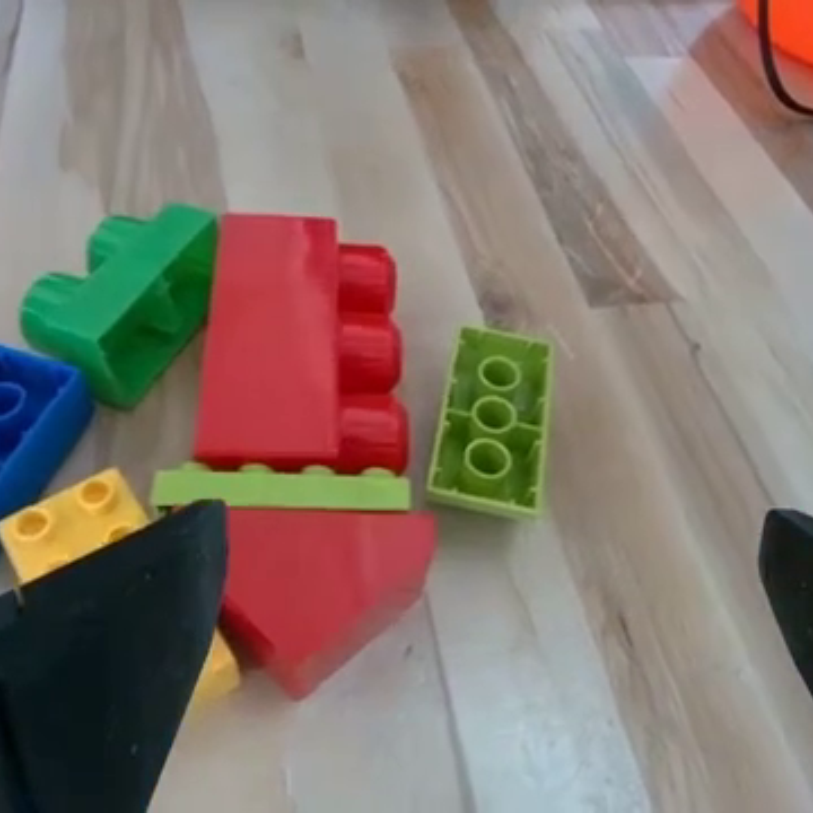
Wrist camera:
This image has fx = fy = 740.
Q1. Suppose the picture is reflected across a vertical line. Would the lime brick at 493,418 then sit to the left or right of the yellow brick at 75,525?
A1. Left

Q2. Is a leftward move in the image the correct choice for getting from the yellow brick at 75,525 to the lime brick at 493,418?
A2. No

